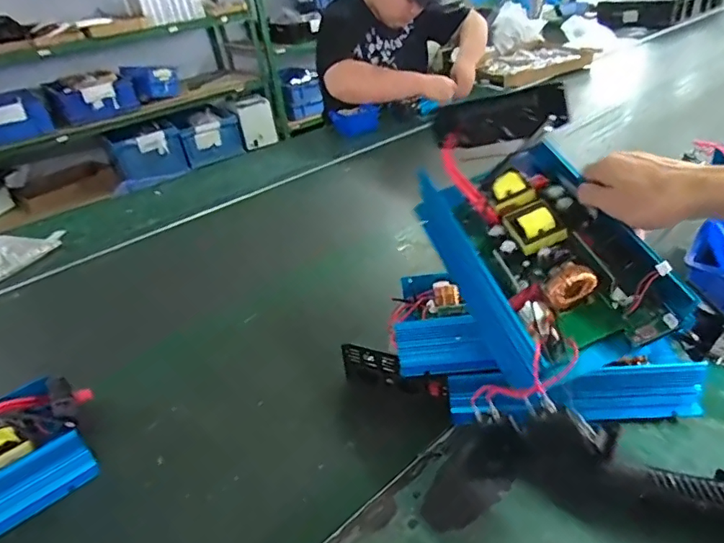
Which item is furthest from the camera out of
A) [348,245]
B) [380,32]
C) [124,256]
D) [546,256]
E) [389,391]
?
[380,32]

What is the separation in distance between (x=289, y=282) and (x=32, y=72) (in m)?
1.92

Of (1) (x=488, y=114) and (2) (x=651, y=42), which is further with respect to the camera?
(2) (x=651, y=42)

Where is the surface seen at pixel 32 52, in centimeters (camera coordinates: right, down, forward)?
(-143.2, -95.4, 230.9)

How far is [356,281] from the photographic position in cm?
133.0

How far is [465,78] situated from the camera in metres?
1.67

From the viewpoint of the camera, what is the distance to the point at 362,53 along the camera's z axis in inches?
58.83

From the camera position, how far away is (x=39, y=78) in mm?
2427

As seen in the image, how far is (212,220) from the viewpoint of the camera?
123.6cm

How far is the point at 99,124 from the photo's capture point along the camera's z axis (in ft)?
8.51

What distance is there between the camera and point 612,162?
1.383 ft

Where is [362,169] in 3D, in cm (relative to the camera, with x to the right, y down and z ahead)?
(0.4, -25.3, 125.3)

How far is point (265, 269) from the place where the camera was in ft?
4.26

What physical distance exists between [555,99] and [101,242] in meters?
0.96

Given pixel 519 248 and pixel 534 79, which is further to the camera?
pixel 534 79

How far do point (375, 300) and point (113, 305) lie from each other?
607 mm

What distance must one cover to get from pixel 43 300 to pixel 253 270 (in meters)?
0.43

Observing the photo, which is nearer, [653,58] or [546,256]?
[546,256]

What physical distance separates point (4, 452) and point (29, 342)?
505 millimetres

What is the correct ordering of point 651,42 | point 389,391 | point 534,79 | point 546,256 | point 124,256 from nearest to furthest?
point 546,256 → point 389,391 → point 124,256 → point 534,79 → point 651,42

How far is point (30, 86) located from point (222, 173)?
1665 mm

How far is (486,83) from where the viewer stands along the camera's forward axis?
1795 millimetres

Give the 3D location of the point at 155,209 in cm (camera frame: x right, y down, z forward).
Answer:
(-47.3, -14.2, 120.2)
